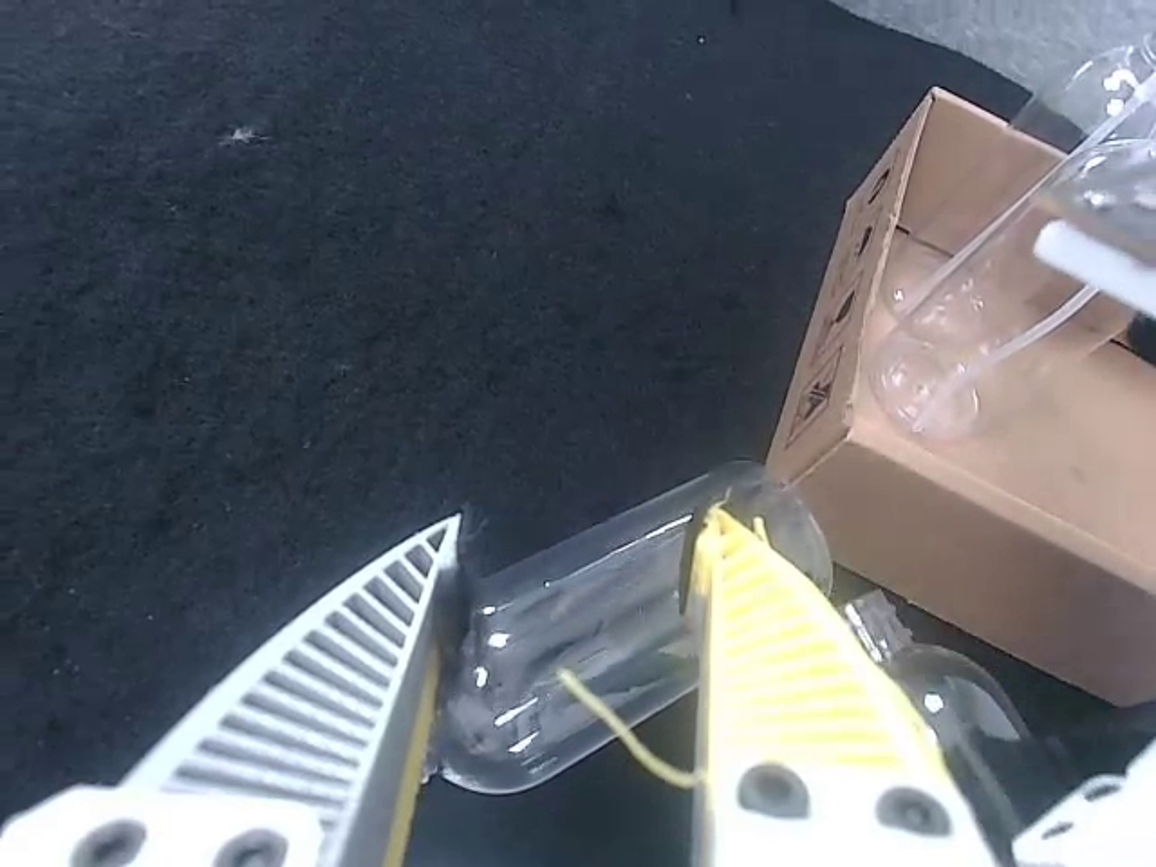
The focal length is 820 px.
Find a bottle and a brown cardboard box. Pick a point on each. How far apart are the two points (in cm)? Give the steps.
Bottle: at (587, 605), depth ≈ 16.4 cm
Brown cardboard box: at (1014, 531), depth ≈ 19.1 cm
Offset across the image ≈ 10.1 cm
Depth offset = 19.1 - 16.4 = 2.7 cm
Total distance = √(offset across the image² + depth offset²) = √(10.1² + 2.7²) = 10.5 cm
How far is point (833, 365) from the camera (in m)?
0.218
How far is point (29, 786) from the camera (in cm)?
15.7
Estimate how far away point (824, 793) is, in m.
0.078
